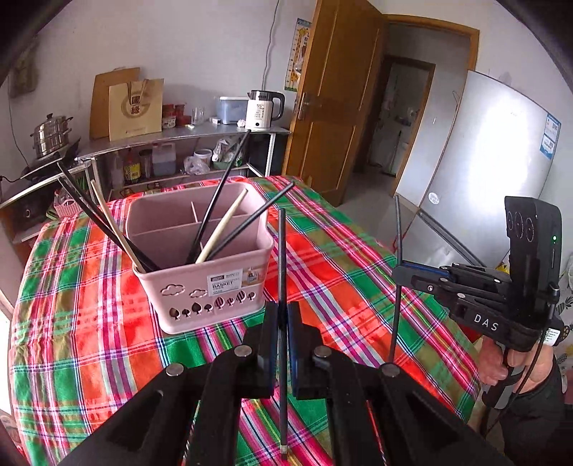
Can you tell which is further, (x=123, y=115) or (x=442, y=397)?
(x=123, y=115)

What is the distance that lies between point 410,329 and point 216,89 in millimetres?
1642

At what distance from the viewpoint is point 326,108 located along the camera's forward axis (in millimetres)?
1244

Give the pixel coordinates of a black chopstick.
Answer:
(282,258)

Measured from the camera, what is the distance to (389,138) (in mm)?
3176

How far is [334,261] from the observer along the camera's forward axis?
390mm

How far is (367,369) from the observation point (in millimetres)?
70

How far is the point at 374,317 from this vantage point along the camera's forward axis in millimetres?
310

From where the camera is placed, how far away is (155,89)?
0.776 metres

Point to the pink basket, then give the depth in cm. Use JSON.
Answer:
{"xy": [204, 283], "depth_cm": 21.5}

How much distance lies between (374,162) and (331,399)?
395.6cm

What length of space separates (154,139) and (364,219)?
6.261 ft

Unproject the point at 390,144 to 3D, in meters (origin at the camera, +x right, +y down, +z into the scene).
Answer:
(1.889, -1.890, 3.262)

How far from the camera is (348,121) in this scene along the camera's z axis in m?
1.454

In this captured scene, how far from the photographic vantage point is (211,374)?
65mm

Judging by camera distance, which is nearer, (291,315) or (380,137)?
(291,315)

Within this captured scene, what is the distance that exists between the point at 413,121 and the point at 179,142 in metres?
3.545

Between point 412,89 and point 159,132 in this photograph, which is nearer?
point 159,132

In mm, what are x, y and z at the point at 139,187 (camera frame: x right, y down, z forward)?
(-973, -428, 1206)
